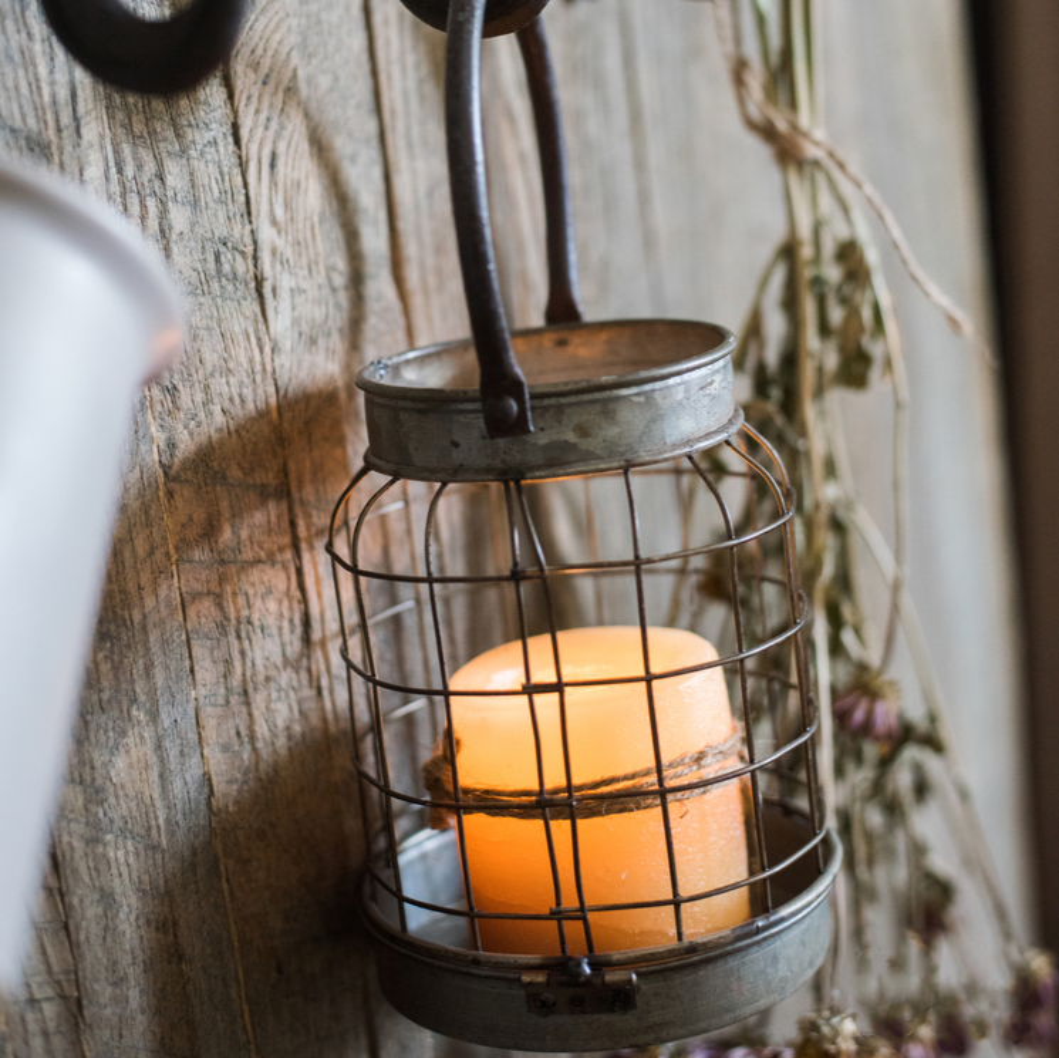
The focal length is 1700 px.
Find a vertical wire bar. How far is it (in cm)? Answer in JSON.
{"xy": [533, 707], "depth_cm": 42.4}
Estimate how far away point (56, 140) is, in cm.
42.2
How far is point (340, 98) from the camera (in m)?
0.504
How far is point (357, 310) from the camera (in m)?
0.512
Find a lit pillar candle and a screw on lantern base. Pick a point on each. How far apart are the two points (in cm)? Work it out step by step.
Lit pillar candle: pixel (593, 761), depth ≈ 43.6 cm
Screw on lantern base: pixel (600, 979), depth ≈ 41.9 cm
Difference across the image ≈ 5.1 cm
Depth difference = 43.6 - 41.9 = 1.7 cm
Distance = √(difference across the image² + depth difference²) = √(5.1² + 1.7²) = 5.4 cm
